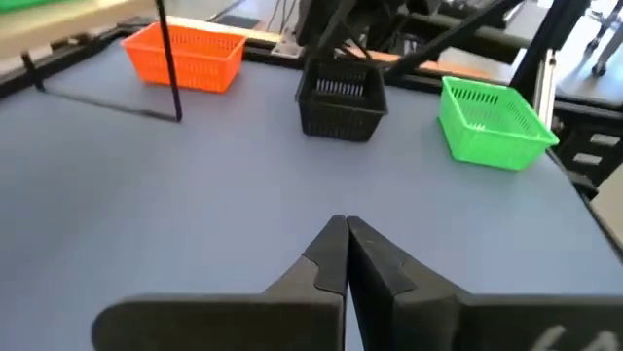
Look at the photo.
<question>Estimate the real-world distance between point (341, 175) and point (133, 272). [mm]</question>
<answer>The distance is about 228 mm.</answer>
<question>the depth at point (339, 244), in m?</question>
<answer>0.082 m.</answer>
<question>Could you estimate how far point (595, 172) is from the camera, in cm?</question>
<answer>Maybe 59.8 cm.</answer>
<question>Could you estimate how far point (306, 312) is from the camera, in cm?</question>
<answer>Close to 3.5 cm.</answer>
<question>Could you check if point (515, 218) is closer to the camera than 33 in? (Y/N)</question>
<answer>Y</answer>
